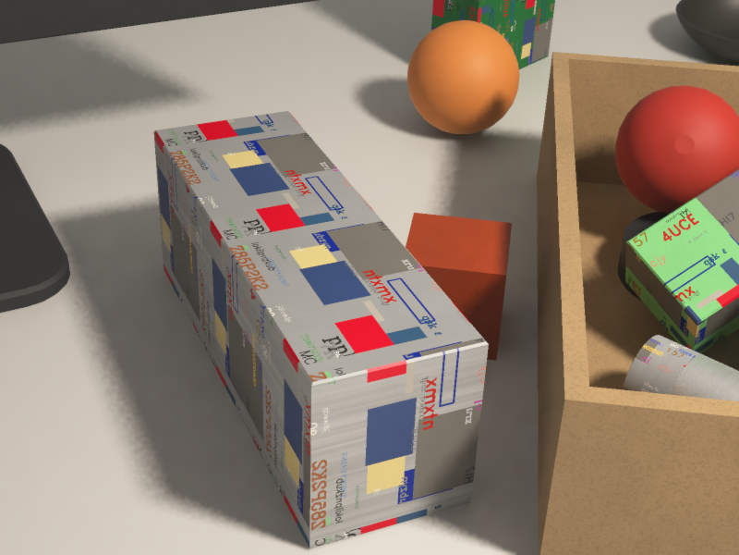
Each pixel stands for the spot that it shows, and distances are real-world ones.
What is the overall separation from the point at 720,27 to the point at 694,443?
1.839 feet

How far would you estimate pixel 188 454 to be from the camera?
463 millimetres

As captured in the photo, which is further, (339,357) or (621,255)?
(621,255)

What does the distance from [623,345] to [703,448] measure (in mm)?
148

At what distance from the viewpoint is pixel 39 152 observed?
675mm

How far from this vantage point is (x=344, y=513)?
0.42 metres

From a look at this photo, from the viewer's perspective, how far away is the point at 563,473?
1.301 ft

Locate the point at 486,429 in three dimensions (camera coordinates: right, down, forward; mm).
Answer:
(48, 62, 482)

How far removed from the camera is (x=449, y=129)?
696mm

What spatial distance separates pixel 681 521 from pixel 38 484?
23.6 cm

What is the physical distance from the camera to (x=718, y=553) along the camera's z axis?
408 mm

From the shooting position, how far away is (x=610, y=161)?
0.65 m

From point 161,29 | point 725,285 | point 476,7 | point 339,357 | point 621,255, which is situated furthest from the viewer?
point 161,29

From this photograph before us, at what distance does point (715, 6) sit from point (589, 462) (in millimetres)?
576

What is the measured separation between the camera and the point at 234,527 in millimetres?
431

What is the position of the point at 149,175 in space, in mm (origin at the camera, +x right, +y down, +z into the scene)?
(-123, -57, 656)

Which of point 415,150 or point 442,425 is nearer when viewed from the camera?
point 442,425

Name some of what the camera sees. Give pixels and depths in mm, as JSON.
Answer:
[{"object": "box", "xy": [320, 327], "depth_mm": 408}]
